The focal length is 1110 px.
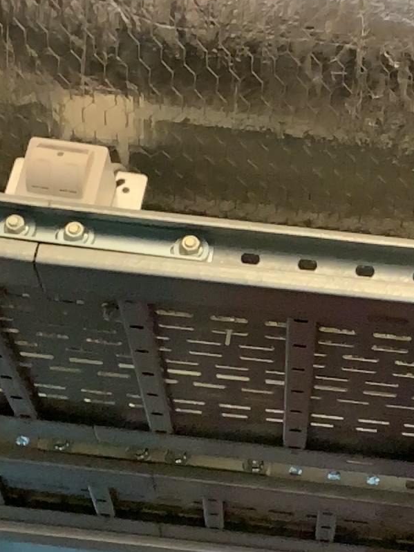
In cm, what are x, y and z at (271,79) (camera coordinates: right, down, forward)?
(6, -18, 101)

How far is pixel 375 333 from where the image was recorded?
1011 millimetres

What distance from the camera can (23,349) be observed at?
1.13 meters

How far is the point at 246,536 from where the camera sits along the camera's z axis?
150 cm

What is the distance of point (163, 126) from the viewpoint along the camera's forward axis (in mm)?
1078

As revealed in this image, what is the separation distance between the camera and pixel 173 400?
1.17 m

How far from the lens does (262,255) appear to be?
3.09ft

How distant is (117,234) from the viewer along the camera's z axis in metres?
0.97

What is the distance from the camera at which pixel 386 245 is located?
948 millimetres

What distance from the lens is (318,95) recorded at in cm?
101
